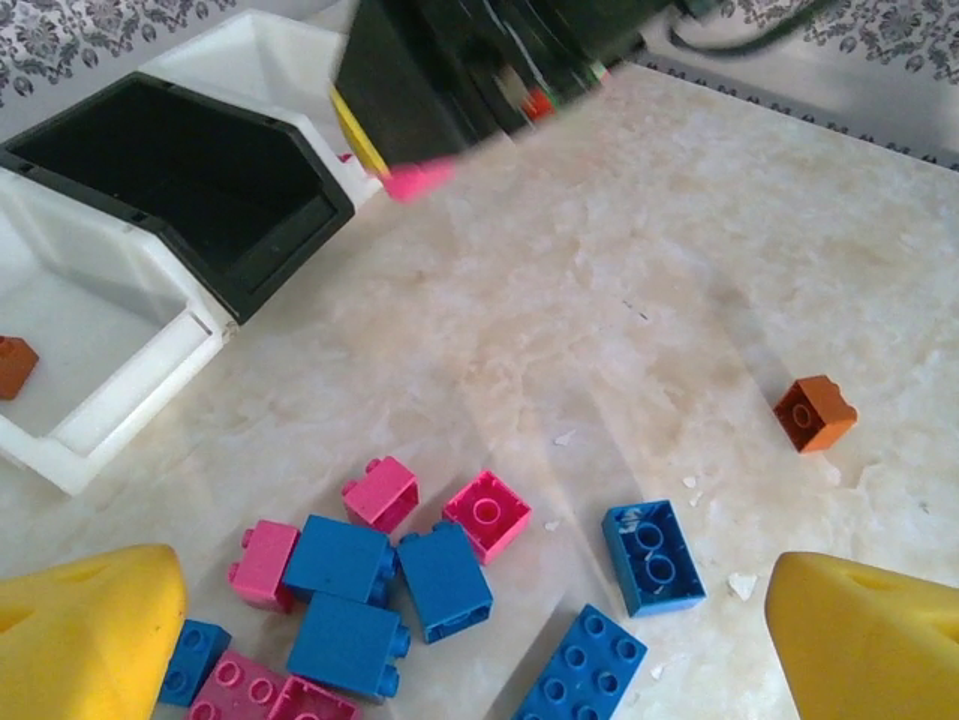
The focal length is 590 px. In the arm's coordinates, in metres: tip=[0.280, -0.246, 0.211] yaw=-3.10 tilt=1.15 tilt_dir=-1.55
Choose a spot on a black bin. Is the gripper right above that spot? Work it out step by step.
Black bin: pixel (225, 180)
Going straight down, the gripper lands: below the picture
Gap right in the picture ≈ -0.181 m
Gap up in the picture ≈ 0.350 m
Picture right, in the arm's axes = (cos(yaw), sin(yaw)) = (cos(-3.10), sin(-3.10)) = (-0.999, -0.042)
Picture up, in the arm's axes = (-sin(yaw), cos(yaw)) = (0.042, -0.999)
Move = gap right * picture right + gap up * picture up = -0.181 * (-0.999, -0.042) + 0.350 * (0.042, -0.999) = (0.196, -0.342) m
New position = tip + move = (0.280, -0.246) + (0.196, -0.342) = (0.476, -0.588) m
Distance to move = sqrt(0.196^2 + (-0.342)^2) = 0.394 m
Lined up (within 0.02 m)? 0.394 >= 0.02, so no
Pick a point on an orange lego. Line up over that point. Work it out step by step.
Orange lego: pixel (814, 413)
Going straight down, the gripper lands: below the picture
Gap right in the picture ≈ 0.193 m
Gap up in the picture ≈ 0.152 m
Picture right, in the arm's axes = (cos(yaw), sin(yaw)) = (cos(-3.10), sin(-3.10)) = (-0.999, -0.042)
Picture up, in the arm's axes = (-sin(yaw), cos(yaw)) = (0.042, -0.999)
Move = gap right * picture right + gap up * picture up = 0.193 * (-0.999, -0.042) + 0.152 * (0.042, -0.999) = (-0.186, -0.160) m
New position = tip + move = (0.280, -0.246) + (-0.186, -0.160) = (0.094, -0.406) m
Distance to move = sqrt((-0.186)^2 + (-0.160)^2) = 0.245 m
Already lined up (within 0.02 m)? 0.245 >= 0.02, so no
